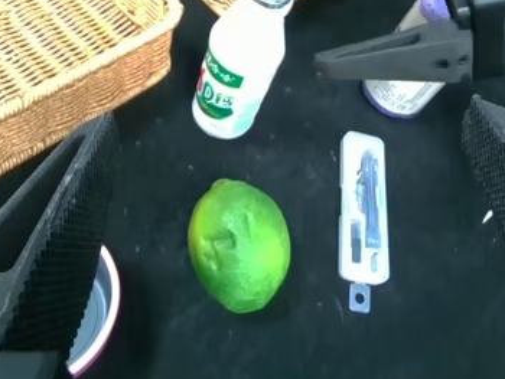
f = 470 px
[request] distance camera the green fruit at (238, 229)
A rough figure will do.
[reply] 28 cm
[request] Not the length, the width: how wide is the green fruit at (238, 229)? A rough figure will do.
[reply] 7 cm
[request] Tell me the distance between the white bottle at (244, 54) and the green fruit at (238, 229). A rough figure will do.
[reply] 11 cm
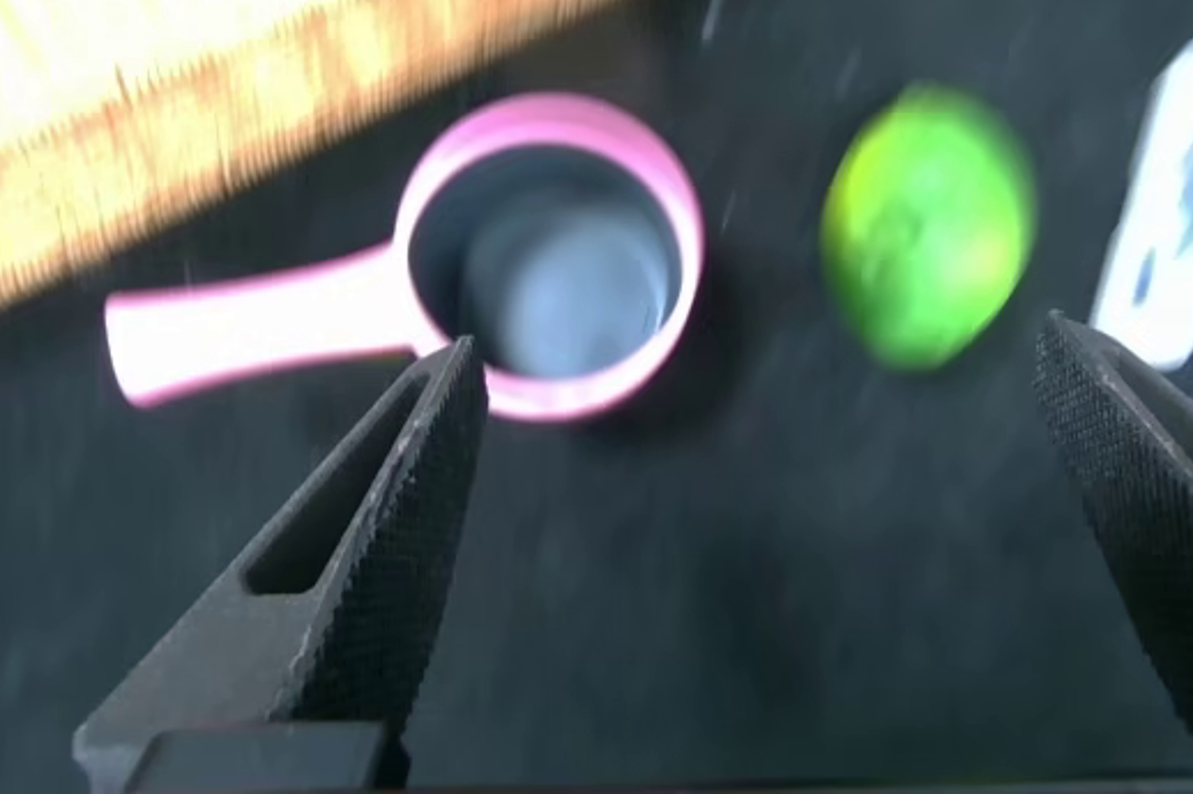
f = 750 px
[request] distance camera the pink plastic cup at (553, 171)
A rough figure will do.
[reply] 25 cm
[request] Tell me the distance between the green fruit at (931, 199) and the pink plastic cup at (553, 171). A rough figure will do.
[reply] 12 cm
